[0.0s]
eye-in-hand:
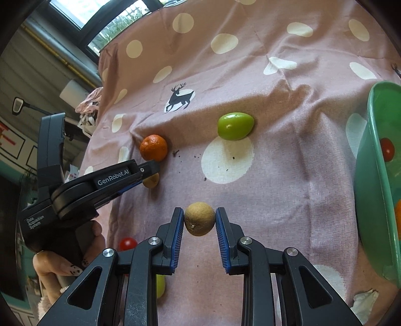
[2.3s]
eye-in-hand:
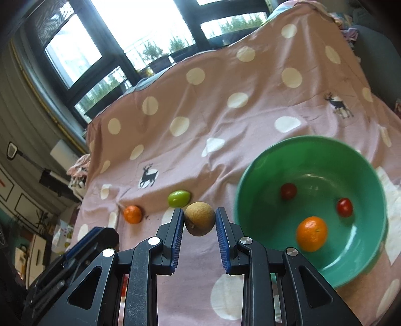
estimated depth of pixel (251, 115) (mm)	386
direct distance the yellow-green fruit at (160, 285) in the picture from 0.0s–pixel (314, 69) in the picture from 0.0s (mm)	375
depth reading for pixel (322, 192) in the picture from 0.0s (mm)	102
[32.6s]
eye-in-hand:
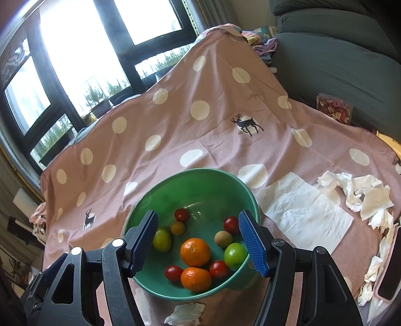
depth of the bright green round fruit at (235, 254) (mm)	178
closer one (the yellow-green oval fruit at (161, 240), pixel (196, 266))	pixel (196, 266)
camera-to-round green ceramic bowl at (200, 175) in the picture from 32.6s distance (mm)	261
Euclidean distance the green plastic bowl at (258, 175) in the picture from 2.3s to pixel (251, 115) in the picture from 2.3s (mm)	246
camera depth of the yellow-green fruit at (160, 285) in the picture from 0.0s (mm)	131
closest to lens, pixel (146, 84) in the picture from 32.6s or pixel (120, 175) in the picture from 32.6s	pixel (120, 175) in the picture from 32.6s
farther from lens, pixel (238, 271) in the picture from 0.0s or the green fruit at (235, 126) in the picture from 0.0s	green fruit at (235, 126) in the picture from 0.0s
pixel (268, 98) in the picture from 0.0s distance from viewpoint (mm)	154
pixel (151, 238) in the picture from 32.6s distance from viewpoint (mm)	98
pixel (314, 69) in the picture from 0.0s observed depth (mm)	159
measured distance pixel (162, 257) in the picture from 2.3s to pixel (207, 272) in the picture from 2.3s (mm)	168
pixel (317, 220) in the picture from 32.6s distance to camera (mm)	190
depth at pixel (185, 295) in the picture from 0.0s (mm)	132
